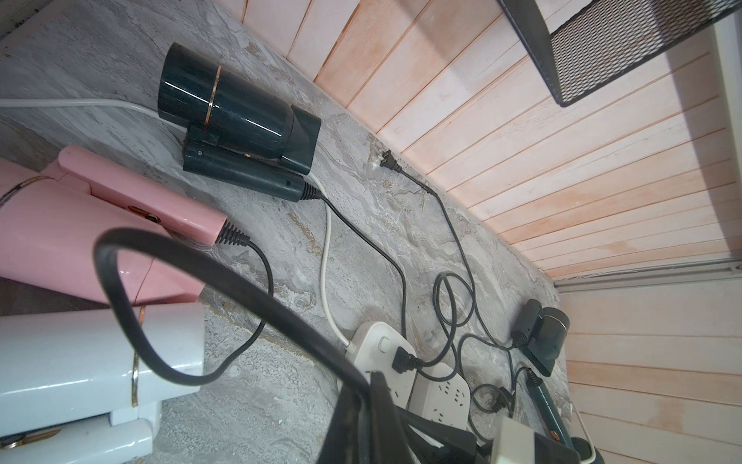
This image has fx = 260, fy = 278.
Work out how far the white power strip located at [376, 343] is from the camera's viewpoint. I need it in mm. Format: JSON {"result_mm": 325}
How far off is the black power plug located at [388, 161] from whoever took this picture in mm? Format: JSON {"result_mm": 439}
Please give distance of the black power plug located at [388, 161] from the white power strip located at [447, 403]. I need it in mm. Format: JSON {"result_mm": 357}
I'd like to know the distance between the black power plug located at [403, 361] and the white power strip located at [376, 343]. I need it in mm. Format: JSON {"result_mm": 39}
